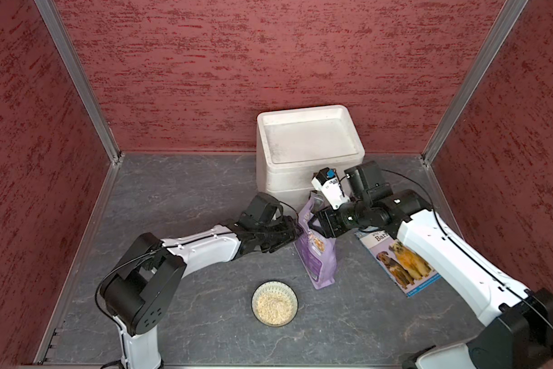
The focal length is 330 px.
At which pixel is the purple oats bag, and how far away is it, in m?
(316, 251), 0.827 m
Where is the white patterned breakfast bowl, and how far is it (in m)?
(274, 303), 0.824 m
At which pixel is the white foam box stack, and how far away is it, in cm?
(292, 145), 93.4 cm
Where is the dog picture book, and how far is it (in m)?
(394, 254), 0.968 m
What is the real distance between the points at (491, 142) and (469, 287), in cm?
66.8
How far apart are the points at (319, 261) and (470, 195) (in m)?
0.58
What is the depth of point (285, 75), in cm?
100.5
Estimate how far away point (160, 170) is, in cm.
118.9
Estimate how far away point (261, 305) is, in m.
0.84
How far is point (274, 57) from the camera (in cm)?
96.4
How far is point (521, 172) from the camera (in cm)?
84.2
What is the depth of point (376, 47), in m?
0.94
